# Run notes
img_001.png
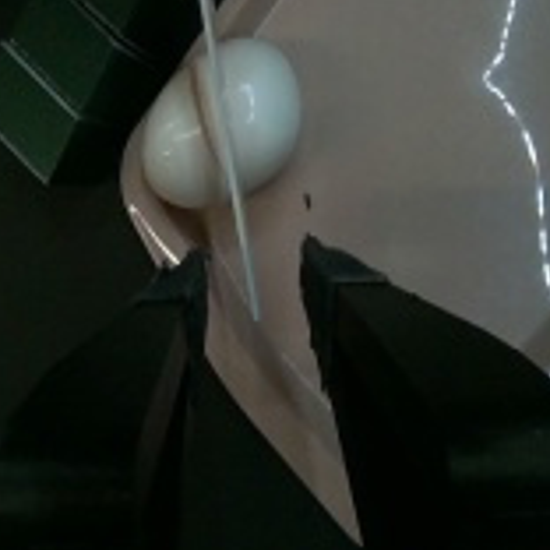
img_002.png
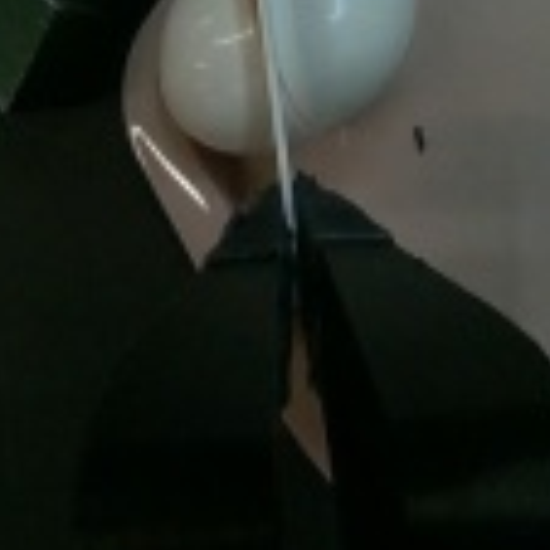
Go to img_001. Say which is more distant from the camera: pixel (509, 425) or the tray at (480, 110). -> tray at (480, 110)
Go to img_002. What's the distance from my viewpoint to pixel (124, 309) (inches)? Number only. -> 8.2
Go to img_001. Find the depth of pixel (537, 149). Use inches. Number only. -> 8.0
